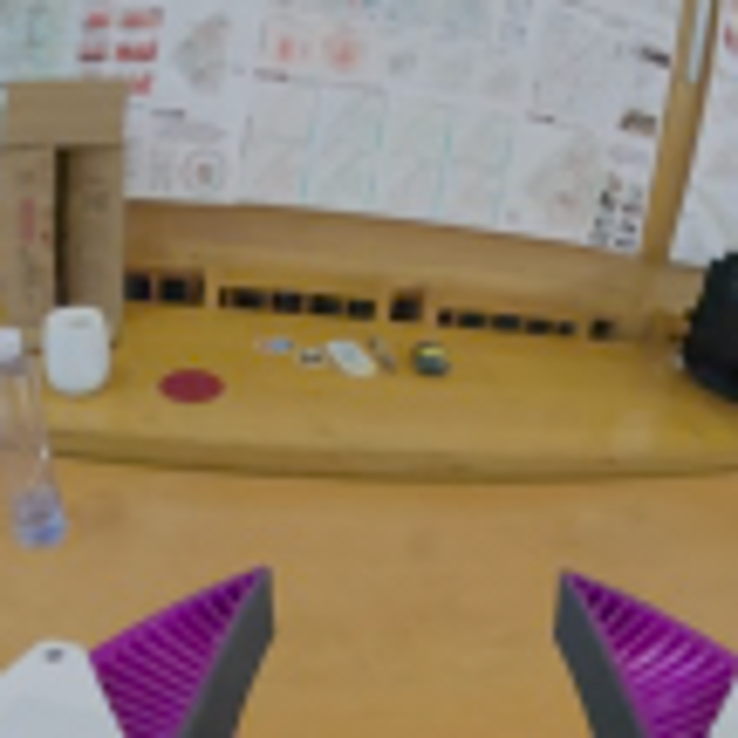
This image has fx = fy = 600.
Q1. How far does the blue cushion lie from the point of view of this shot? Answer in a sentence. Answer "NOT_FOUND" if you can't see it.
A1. NOT_FOUND

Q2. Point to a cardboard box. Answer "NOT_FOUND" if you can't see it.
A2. <64, 174>

